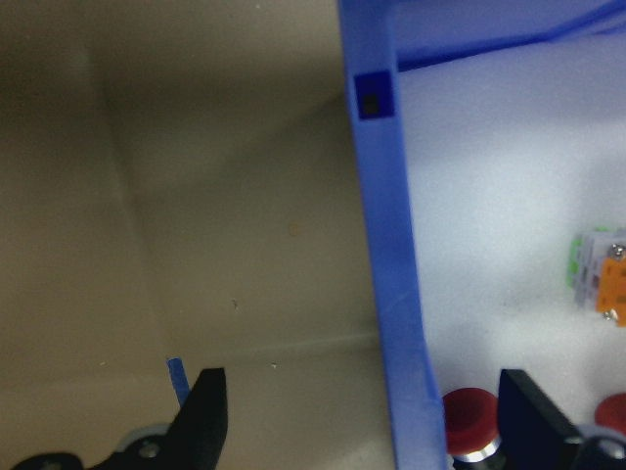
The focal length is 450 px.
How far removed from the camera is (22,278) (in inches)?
10.97

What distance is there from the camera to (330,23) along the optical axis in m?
0.228

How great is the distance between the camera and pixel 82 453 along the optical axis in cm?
30.4

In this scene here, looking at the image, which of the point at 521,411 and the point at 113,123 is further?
the point at 113,123

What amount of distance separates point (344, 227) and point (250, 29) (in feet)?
0.376

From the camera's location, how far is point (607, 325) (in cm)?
22.6

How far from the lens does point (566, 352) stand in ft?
0.759

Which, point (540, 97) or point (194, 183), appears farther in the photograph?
point (194, 183)

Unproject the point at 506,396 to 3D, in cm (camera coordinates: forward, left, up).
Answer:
(13.5, -5.6, -4.8)

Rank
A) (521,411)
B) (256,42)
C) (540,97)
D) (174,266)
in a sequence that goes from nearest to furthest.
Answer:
(521,411) → (540,97) → (256,42) → (174,266)

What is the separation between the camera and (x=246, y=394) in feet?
0.920

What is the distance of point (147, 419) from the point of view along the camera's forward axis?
292 mm

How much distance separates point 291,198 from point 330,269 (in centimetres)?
4.6

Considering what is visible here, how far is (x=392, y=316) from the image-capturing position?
0.119 metres

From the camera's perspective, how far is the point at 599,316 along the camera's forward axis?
22.6 cm

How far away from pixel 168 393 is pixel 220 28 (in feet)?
0.714

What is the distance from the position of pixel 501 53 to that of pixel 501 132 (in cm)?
3.5

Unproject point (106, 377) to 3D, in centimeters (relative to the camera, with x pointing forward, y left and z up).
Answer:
(28.9, 13.5, -9.1)

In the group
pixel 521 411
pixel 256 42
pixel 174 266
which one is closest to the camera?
pixel 521 411

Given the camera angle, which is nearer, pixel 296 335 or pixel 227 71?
pixel 227 71

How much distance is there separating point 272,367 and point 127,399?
0.325ft

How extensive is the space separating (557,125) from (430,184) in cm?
6.3

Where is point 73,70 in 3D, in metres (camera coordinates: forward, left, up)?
(0.246, 0.132, 0.090)
